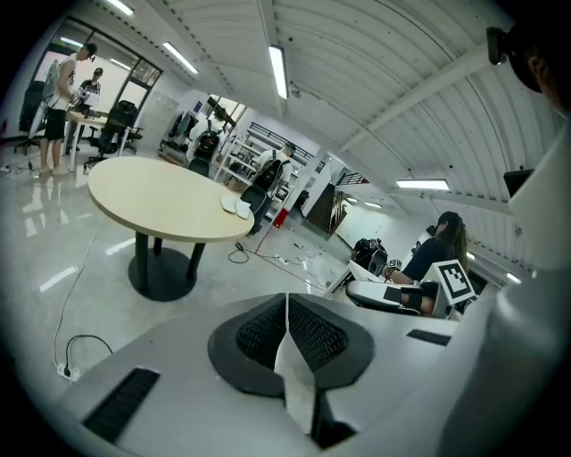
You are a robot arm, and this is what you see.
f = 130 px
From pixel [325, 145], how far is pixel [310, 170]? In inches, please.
Roughly 34.6 inches in a straight line.

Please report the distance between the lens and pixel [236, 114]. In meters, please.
Pixel [236, 114] sits about 6.711 meters away.

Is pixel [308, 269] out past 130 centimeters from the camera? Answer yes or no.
Yes.

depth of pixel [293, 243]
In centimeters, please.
The depth is 323.9 centimeters.

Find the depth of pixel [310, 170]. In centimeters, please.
The depth is 355.0 centimeters.

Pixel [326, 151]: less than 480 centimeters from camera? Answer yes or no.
Yes.

